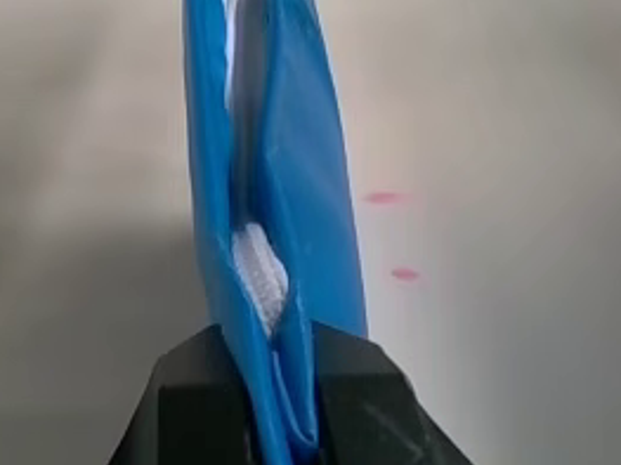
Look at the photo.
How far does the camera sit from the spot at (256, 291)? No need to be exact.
8 cm
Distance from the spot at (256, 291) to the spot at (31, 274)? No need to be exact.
15 cm
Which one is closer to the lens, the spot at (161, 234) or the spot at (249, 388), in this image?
The spot at (249, 388)
